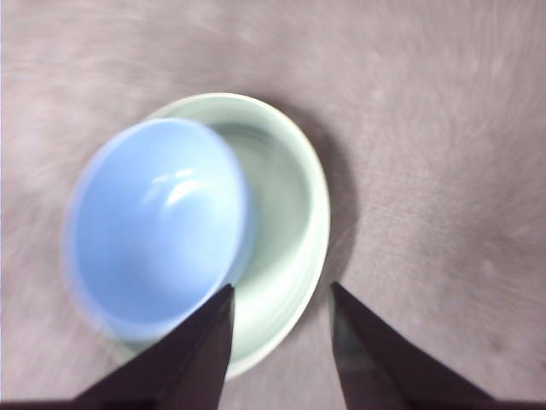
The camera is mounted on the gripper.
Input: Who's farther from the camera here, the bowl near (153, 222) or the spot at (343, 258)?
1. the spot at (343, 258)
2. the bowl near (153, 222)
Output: 2
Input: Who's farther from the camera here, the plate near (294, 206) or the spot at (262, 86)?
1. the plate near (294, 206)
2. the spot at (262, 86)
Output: 2
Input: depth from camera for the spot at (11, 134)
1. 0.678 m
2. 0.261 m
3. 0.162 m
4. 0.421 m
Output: 4
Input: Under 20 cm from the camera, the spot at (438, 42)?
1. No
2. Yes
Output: 1
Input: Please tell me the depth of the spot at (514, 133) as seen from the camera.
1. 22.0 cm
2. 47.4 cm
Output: 1
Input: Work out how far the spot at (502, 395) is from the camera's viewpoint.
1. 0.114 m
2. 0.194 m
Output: 2
